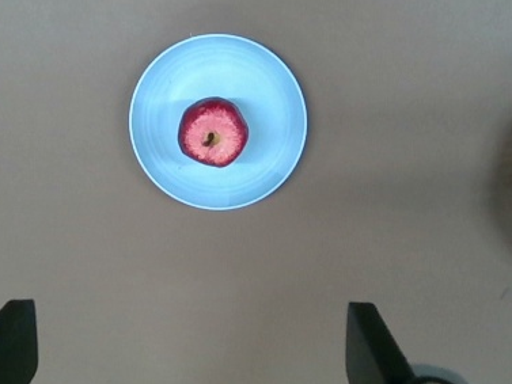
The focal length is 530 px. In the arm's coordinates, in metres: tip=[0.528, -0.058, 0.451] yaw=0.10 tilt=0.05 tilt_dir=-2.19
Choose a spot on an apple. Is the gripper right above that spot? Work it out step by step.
Apple: at (213, 133)
Spot straight below the gripper: (225, 150)
Gap right in the image ≈ -0.012 m
Gap up in the image ≈ 0.018 m
Image right, in the arm's axes = (cos(yaw), sin(yaw)) = (cos(0.10), sin(0.10)) = (0.995, 0.100)
Image up, in the arm's axes = (-sin(yaw), cos(yaw)) = (-0.100, 0.995)
Move = gap right · image right + gap up · image up = -0.012 · (0.995, 0.100) + 0.018 · (-0.100, 0.995) = (-0.014, 0.017) m
Target = tip + move = (0.528, -0.058) + (-0.014, 0.017) = (0.514, -0.041) m
Distance to move = √((-0.014)² + 0.017²) = 0.022 m
Lined up (within 0.02 m)? 0.022 ≥ 0.02, so no
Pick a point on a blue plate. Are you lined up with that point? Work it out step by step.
Blue plate: at (280, 95)
Spot straight below the gripper: (225, 150)
Gap right in the image ≈ 0.061 m
Gap up in the image ≈ 0.052 m
Image right, in the arm's axes = (cos(yaw), sin(yaw)) = (cos(0.10), sin(0.10)) = (0.995, 0.100)
Image up, in the arm's axes = (-sin(yaw), cos(yaw)) = (-0.100, 0.995)
Move = gap right · image right + gap up · image up = 0.061 · (0.995, 0.100) + 0.052 · (-0.100, 0.995) = (0.055, 0.058) m
Target = tip + move = (0.528, -0.058) + (0.055, 0.058) = (0.583, 0.000) m
Distance to move = √(0.055² + 0.058²) = 0.080 m
Lined up (within 0.02 m)? 0.080 ≥ 0.02, so no
